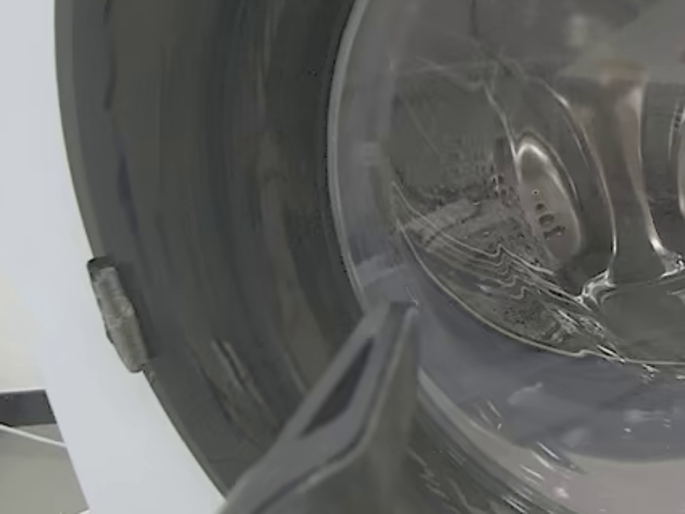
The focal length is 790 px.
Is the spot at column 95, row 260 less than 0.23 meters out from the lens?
no
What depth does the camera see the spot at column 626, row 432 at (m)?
0.390
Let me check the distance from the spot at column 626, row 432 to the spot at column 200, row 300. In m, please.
0.214
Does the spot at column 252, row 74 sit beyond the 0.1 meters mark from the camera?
yes
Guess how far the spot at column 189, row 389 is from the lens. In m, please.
0.363
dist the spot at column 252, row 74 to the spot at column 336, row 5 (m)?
0.043
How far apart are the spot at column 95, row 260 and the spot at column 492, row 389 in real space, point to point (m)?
0.189
